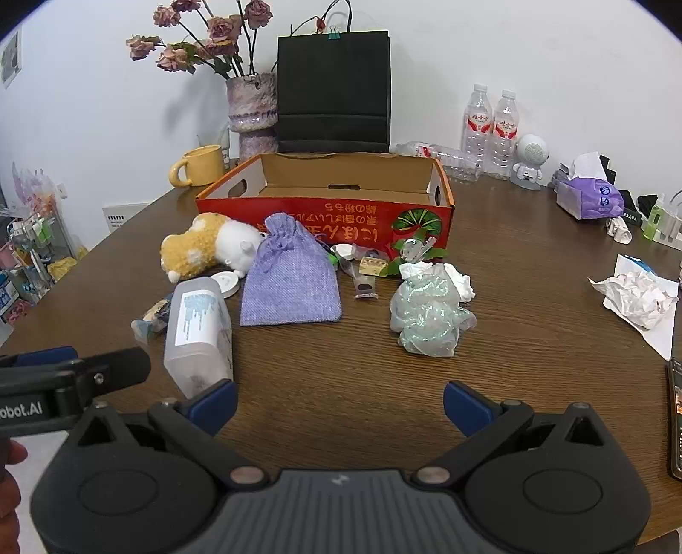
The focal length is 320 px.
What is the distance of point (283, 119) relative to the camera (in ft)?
2.06

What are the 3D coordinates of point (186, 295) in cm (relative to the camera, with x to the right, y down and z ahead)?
(-12.2, -1.0, 22.9)

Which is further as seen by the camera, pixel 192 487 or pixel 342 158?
pixel 342 158

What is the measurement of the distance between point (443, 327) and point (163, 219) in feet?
1.75

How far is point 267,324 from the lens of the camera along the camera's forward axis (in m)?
0.29

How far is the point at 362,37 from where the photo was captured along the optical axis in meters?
0.48

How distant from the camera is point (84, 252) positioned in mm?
1324

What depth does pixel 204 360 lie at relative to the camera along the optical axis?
0.20 meters

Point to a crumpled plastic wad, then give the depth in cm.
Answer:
(429, 313), 24.0 cm

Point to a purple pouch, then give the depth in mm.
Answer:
(290, 277), 304 mm

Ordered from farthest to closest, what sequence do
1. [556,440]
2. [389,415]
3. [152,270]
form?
[152,270] → [389,415] → [556,440]

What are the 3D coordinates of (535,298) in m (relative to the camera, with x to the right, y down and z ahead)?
(0.225, -0.011, 0.320)

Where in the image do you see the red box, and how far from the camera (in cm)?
(333,205), 35.3 cm

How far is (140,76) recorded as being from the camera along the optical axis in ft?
2.23

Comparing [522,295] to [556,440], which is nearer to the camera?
[556,440]

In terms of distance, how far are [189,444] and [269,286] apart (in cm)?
24.8

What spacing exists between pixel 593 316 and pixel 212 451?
0.41m

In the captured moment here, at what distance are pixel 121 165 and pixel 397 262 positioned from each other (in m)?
1.22

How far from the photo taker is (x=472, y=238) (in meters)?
0.42

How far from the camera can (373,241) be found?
1.237 ft
